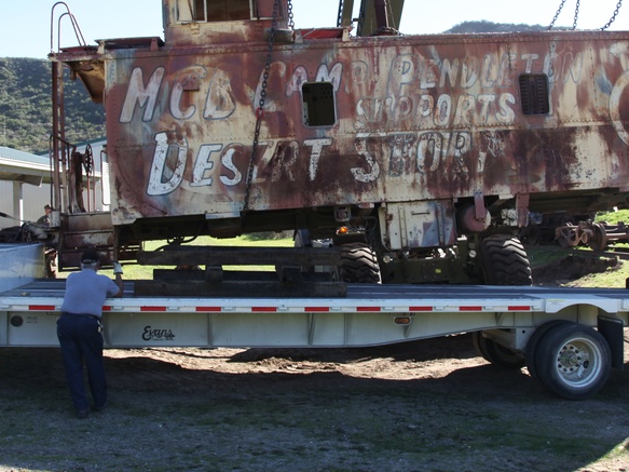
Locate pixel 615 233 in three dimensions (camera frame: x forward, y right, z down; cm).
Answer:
(1981, 776, -6)

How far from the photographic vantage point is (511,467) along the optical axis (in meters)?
6.66

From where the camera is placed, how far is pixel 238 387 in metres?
9.54

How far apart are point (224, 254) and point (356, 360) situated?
2.84 m

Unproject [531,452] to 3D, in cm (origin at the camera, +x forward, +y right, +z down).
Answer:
(701, 194, 193)

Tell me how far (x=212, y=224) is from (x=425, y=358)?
12.2 ft

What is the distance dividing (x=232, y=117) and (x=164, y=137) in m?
0.91

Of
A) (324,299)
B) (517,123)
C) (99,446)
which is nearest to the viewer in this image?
(99,446)

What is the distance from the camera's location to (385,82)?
32.9ft

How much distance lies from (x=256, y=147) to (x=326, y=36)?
1.74 metres

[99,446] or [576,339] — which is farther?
[576,339]

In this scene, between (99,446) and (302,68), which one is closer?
(99,446)

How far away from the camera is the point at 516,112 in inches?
405

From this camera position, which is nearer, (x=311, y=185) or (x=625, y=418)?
(x=625, y=418)

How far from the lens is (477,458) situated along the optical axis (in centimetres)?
687

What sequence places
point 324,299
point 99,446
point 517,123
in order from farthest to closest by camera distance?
1. point 517,123
2. point 324,299
3. point 99,446

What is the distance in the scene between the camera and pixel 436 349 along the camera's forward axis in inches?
464

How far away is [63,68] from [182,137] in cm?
190

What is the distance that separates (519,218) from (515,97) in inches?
65.6

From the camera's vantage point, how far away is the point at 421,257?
1224 cm

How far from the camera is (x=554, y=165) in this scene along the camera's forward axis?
34.1 ft

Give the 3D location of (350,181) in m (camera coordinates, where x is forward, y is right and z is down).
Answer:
(10.07, 0.47, -0.71)

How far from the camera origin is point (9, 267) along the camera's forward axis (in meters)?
9.10
